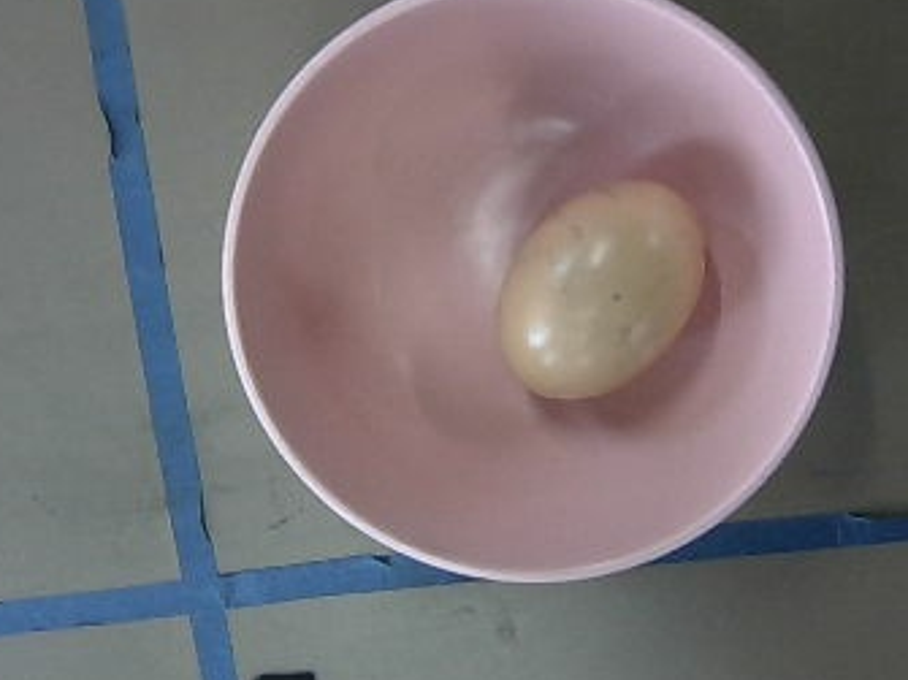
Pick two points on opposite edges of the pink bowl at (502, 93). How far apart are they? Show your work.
Real span ≈ 13.3 cm
Opposite edges: (226, 274), (841, 274)
Span in pixels = 841 - 226 = 615 px
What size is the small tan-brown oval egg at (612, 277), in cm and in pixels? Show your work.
Real span ≈ 5.6 cm
Opposite edges: (517, 372), (686, 204)
Span in pixels = √((686 - 517)² + (372 - 204)²) = 238 px
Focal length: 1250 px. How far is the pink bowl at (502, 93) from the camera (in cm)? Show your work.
Depth = focal length · real span / span in pixels = 1250 · 13.3 / 615 = 27.0 cm
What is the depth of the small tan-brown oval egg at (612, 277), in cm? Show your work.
Depth = focal length · real span / span in pixels = 1250 · 5.6 / 238 = 29.4 cm
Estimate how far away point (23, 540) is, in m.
0.343
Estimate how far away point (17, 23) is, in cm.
31.9
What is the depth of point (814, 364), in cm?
27.4
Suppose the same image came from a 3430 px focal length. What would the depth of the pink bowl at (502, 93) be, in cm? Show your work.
Depth = focal length · real span / span in pixels = 3430 · 13.3 / 615 = 74.2 cm
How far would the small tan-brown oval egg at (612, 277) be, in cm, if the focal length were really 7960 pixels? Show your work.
Depth = focal length · real span / span in pixels = 7960 · 5.6 / 238 = 187.3 cm
